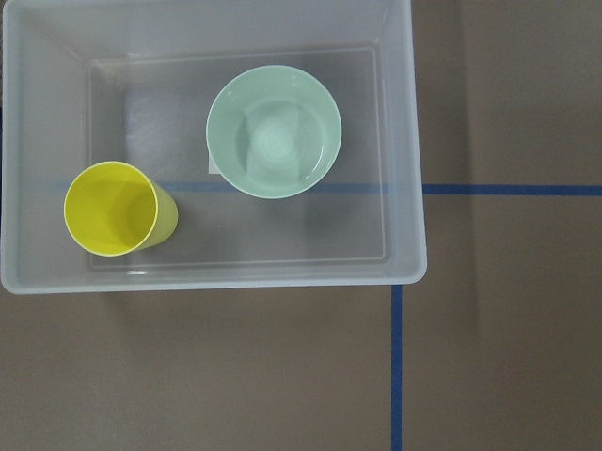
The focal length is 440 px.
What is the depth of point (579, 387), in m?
0.40
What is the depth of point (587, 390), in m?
0.40
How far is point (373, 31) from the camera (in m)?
0.42
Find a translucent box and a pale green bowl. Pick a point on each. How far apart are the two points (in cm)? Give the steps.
Translucent box: pixel (111, 79), depth ≈ 44.0 cm
Pale green bowl: pixel (275, 117), depth ≈ 42.8 cm
Difference in the image plane ≈ 17.1 cm
Depth difference = 44.0 - 42.8 = 1.2 cm
Total distance = sqrt(difference in the image plane^2 + depth difference^2) = sqrt(17.1^2 + 1.2^2) = 17.1 cm
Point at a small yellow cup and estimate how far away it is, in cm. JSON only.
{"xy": [119, 213], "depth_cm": 41.1}
